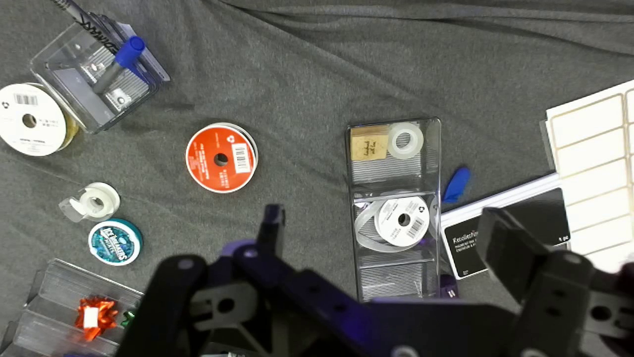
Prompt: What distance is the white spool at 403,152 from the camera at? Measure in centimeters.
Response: ~53.7 centimeters

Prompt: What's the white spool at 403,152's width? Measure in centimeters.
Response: ~5.3 centimeters

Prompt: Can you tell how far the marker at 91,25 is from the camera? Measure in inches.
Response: ~15.1 inches

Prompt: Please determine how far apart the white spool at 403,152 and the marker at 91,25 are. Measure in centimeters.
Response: ~41.6 centimeters

